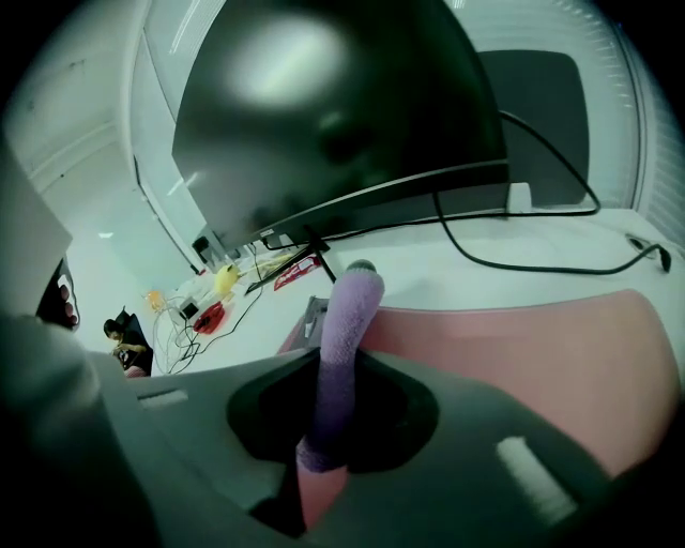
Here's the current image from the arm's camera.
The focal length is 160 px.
I'd like to know the distance between the surface at 480,323 and the cloth at pixel 348,320.
About 5.0 in apart.
I'd like to know the distance between the surface at 488,227 and the surface at 280,132.
About 13.0 in apart.
I'd like to know the distance between the surface at 454,254 and the surface at 405,203.
About 5.6 in apart.
I'd like to know the distance between the surface at 435,171 and the surface at 302,169.
About 5.5 in apart.
